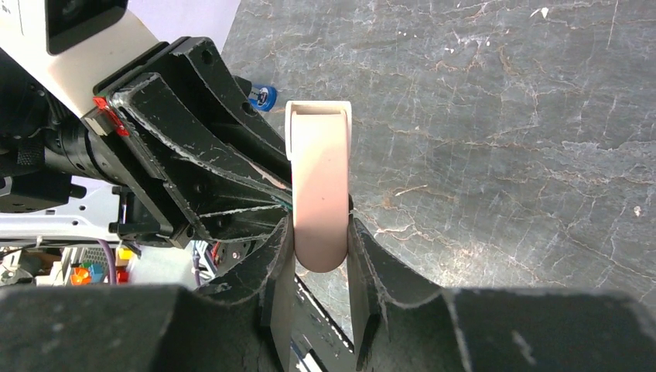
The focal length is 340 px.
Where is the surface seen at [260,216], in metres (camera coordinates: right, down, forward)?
(-0.038, 0.017, 0.193)

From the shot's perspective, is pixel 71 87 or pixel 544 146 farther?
pixel 544 146

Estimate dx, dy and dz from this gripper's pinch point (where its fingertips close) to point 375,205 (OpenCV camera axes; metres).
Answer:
(0.051, 0.002, 0.186)

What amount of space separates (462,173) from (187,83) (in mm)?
218

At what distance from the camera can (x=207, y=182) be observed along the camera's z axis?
183mm

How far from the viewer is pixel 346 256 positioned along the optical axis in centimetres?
13.7

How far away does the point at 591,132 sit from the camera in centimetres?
22.3

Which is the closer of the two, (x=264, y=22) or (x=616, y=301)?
(x=616, y=301)

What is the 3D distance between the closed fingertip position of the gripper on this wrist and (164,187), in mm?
96

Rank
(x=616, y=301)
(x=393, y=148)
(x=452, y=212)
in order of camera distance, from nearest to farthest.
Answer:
(x=616, y=301)
(x=452, y=212)
(x=393, y=148)

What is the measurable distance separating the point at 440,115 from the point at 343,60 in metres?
0.15

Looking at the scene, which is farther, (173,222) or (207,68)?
(173,222)

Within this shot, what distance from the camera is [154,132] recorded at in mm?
144

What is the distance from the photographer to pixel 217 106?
17.2cm

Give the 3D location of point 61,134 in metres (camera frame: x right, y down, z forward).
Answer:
(-0.154, -0.031, 0.193)

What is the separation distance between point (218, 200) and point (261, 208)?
2.7 centimetres

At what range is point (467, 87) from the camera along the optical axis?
0.941 ft

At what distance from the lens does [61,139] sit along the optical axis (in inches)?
7.64

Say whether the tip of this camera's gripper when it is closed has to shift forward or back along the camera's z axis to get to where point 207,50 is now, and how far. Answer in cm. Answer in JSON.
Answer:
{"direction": "forward", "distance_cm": 2.0}

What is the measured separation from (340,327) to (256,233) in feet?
0.64

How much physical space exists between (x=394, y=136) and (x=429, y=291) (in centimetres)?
27.4

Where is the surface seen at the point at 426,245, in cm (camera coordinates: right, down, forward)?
(8.8, 5.1, 29.2)

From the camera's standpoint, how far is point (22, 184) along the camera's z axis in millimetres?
217

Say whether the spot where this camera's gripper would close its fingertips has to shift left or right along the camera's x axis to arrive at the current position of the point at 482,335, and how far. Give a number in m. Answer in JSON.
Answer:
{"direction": "right", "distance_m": 0.016}

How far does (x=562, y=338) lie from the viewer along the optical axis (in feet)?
0.10

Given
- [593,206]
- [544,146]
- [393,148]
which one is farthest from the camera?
[393,148]

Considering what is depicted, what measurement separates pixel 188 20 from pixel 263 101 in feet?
1.00
